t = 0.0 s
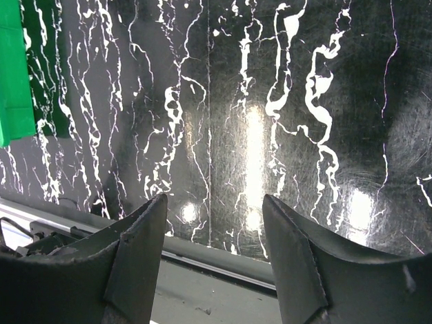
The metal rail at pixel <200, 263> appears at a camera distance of 37 centimeters.
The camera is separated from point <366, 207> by 25 centimeters.
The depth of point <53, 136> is 47 centimeters.
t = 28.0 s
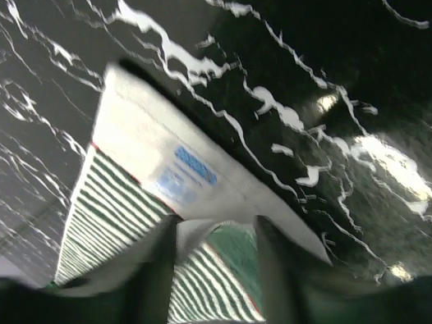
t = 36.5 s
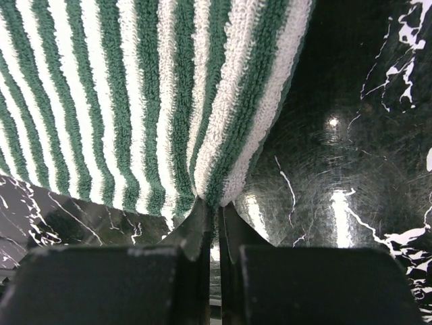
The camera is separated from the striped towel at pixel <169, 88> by 13 centimeters.
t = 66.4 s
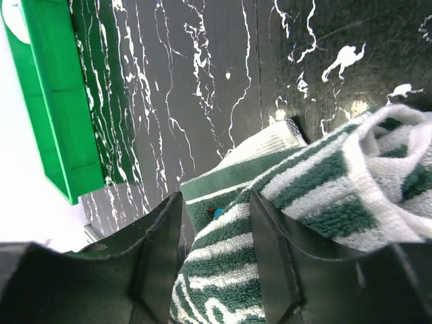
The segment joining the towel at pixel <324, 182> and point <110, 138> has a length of 36 centimeters.
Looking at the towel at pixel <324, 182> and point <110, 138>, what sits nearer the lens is the towel at pixel <324, 182>.
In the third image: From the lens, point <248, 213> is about 17 centimeters away.
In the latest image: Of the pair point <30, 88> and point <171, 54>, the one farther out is point <30, 88>.
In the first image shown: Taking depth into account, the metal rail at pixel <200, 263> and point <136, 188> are 14 centimeters apart.
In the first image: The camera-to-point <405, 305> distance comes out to 4 centimeters.
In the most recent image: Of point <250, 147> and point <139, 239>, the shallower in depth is point <139, 239>.
